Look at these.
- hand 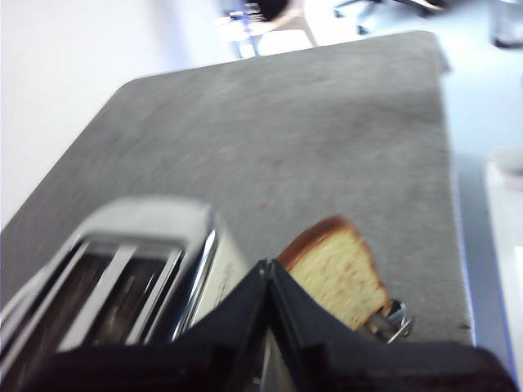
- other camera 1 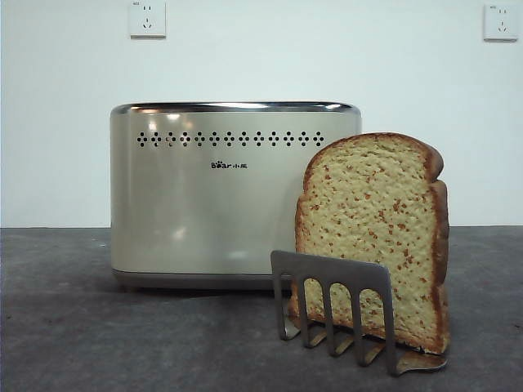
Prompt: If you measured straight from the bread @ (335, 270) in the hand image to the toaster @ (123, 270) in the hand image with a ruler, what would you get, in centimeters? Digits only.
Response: 17.6

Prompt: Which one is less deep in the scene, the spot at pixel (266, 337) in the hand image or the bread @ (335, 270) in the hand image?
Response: spot at pixel (266, 337) in the hand image

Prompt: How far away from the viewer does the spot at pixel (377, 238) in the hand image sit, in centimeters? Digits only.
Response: 45.0

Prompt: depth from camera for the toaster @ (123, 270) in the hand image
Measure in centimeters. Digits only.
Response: 29.0

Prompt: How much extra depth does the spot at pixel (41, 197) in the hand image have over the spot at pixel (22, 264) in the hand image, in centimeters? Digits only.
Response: 12.0

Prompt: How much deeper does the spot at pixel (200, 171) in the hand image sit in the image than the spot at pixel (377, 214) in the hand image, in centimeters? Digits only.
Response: 17.4

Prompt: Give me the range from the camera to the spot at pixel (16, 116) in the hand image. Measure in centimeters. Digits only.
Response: 74.3

